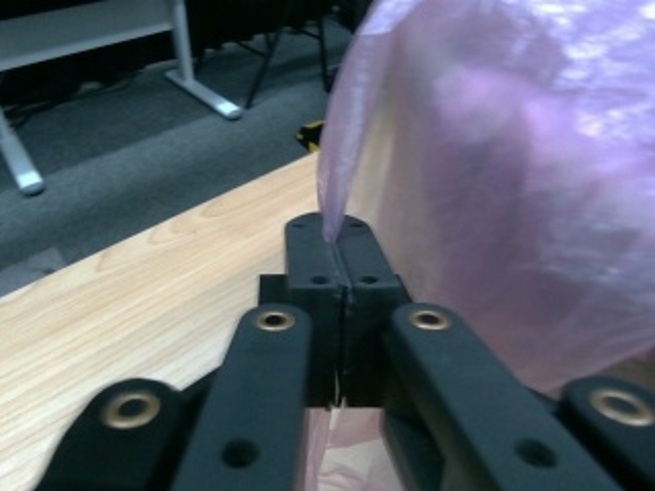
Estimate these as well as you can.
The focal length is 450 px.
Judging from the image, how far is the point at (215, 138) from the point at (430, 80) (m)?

~1.627 m

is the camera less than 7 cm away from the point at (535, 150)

No

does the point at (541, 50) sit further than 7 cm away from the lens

Yes

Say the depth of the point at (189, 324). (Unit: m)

~0.273 m

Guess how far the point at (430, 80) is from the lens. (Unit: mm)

~122 mm

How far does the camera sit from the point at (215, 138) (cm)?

~164.4 cm

